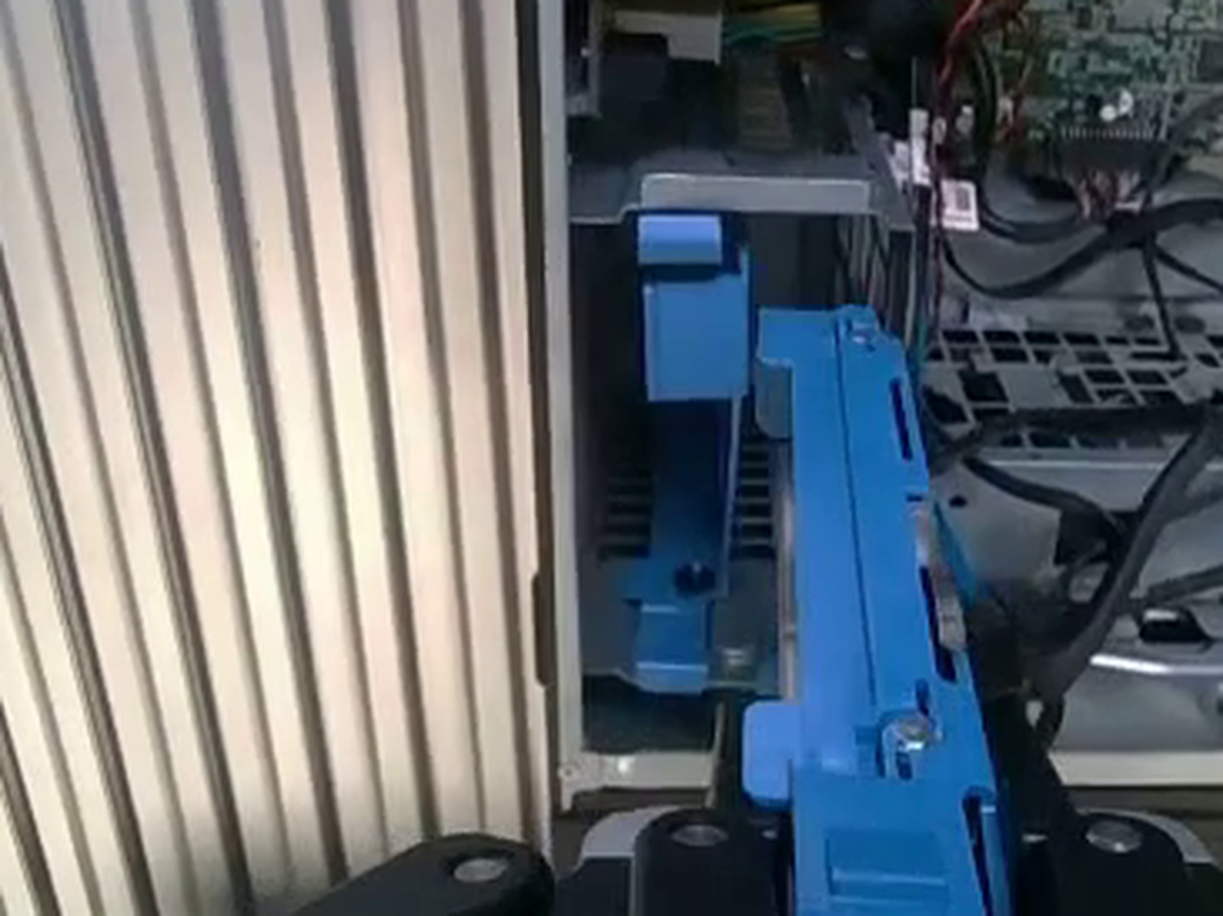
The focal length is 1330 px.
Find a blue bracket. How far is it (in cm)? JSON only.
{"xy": [870, 747], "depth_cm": 13.8}
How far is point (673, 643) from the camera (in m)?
0.32
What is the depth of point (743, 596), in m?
0.34
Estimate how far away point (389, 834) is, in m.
0.55
